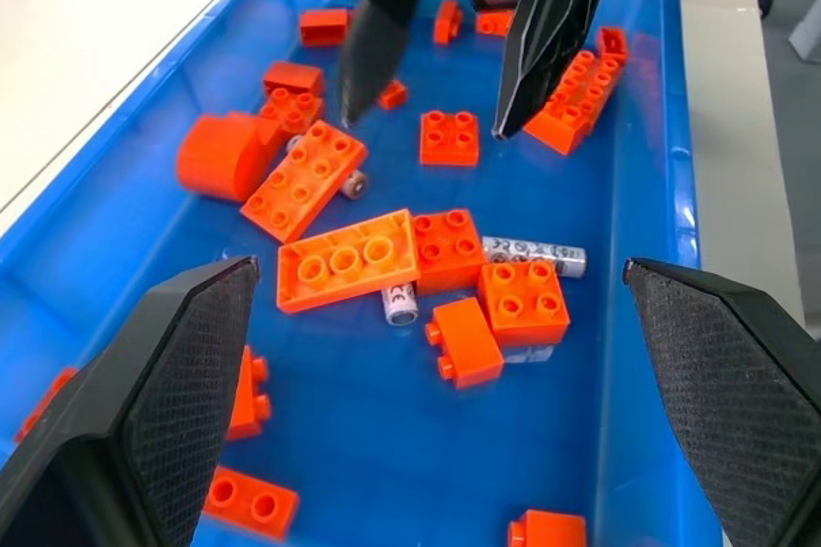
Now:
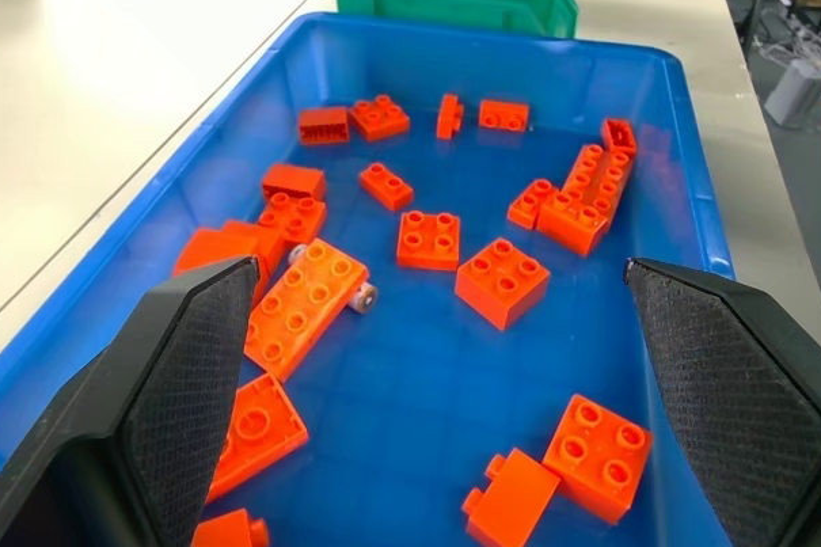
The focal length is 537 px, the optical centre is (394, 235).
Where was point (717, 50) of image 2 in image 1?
out of view
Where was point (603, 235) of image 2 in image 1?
[584, 136]
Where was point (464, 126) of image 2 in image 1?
[461, 32]
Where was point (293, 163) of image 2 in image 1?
[294, 61]
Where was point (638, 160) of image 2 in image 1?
[627, 67]
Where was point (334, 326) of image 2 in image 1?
[327, 209]
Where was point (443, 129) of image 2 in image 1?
[440, 34]
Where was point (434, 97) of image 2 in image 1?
[433, 2]
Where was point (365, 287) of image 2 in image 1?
[356, 173]
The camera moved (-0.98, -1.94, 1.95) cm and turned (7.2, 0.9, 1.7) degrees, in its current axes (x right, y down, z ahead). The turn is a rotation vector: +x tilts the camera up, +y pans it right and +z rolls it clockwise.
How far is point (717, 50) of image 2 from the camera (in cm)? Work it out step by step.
Same point in image 1: out of view, so can't triangulate
Depth by eye ~ 42.2 cm
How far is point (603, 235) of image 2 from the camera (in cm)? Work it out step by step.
Same point in image 1: (584, 136)
Lens distortion: small
Without the rotation = (584, 136) rotated by (-7.2, -0.9, -1.7) degrees = (570, 200)
Parallax in y = 200 - 235 = -35 px
Pixels from centre = 200 - 235 = -35 px
Depth = (focal length * move down - pixels from centre * move ahead) / parallax = (537 * (-1.94) - (-35) * 1.95) / (-35) = (-1041.78 - (-68.25)) / (-35) = -973.53 / (-35) = 27.8 cm
